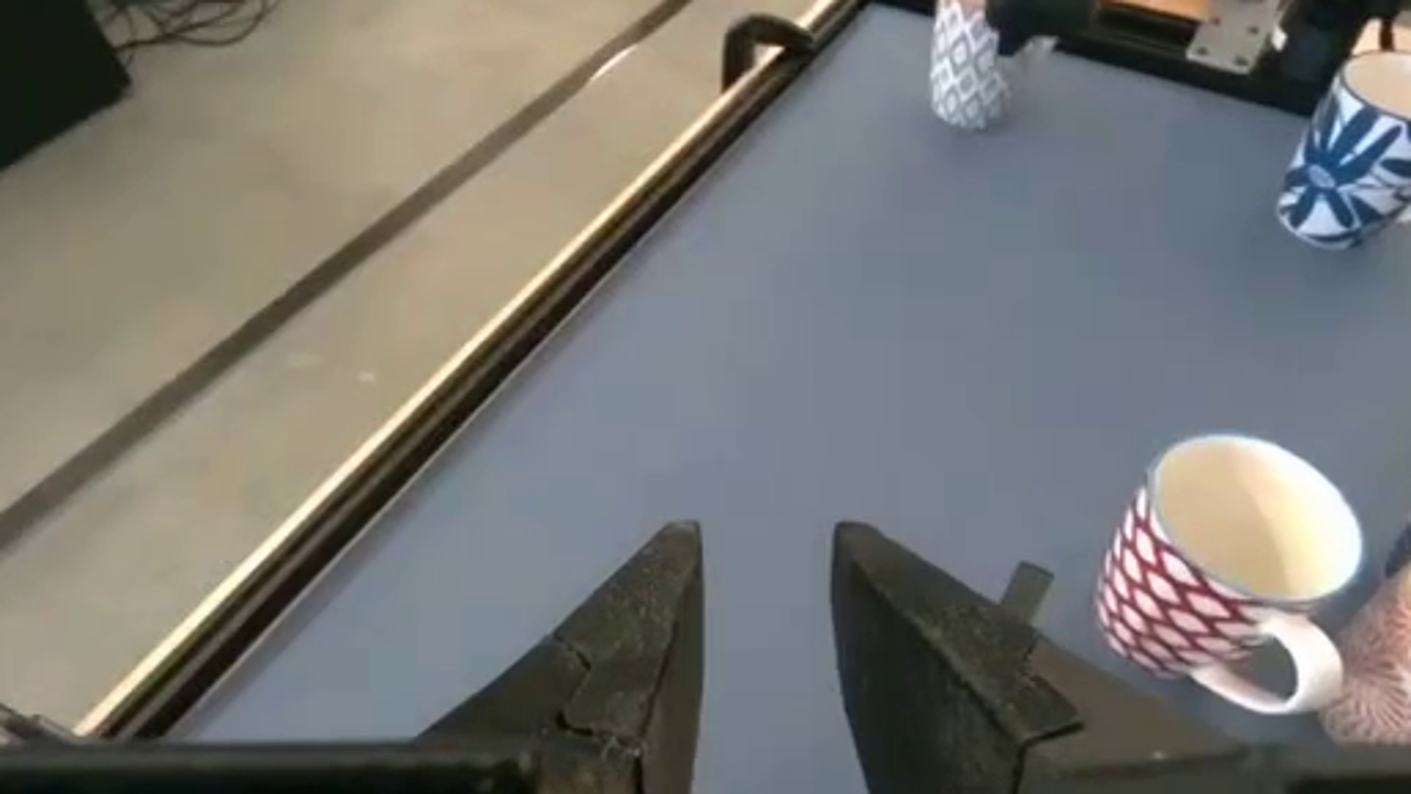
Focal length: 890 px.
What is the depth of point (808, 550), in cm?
49.0
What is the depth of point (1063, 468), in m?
0.51
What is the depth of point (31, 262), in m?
2.00
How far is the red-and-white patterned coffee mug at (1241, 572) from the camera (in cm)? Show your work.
True span: about 11.3 cm
Edge pixels: (1199, 684), (1289, 450)
Span in the image = sqrt((1289 - 1199)^2 + (684 - 450)^2) = 251 px
Distance = focal length * true span / span in the image = 890 * 11.3 / 251 = 40.1 cm
